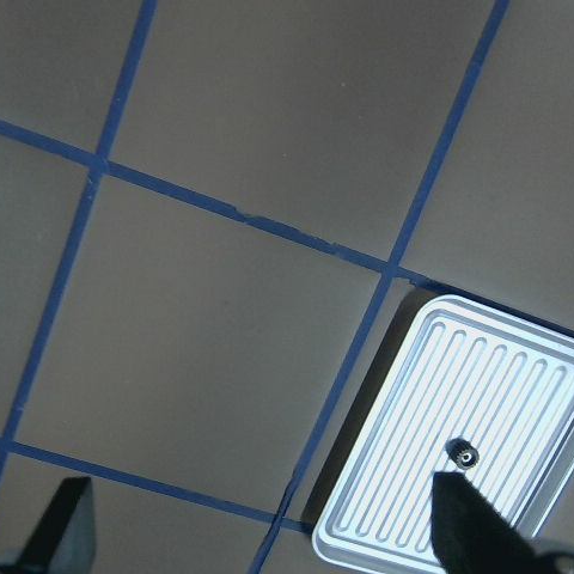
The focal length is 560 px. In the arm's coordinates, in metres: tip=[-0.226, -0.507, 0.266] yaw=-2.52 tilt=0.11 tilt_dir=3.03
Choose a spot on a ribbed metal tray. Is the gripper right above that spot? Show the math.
Ribbed metal tray: at (493, 379)
Spot straight below the gripper: (204, 296)
Gap right in the picture ≈ 0.242 m
Gap up in the picture ≈ -0.083 m
Picture right, in the arm's axes = (cos(yaw), sin(yaw)) = (cos(-2.52), sin(-2.52)) = (-0.813, -0.582)
Picture up, in the arm's axes = (-sin(yaw), cos(yaw)) = (0.582, -0.813)
Move = gap right · picture right + gap up · picture up = 0.242 · (-0.813, -0.582) + (-0.083) · (0.582, -0.813) = (-0.245, -0.073) m
Goal = tip + move = (-0.226, -0.507) + (-0.245, -0.073) = (-0.471, -0.580) m
Length of the move = √((-0.245)² + (-0.073)²) = 0.256 m
Lined up (within 0.02 m)? 0.256 ≥ 0.02, so no
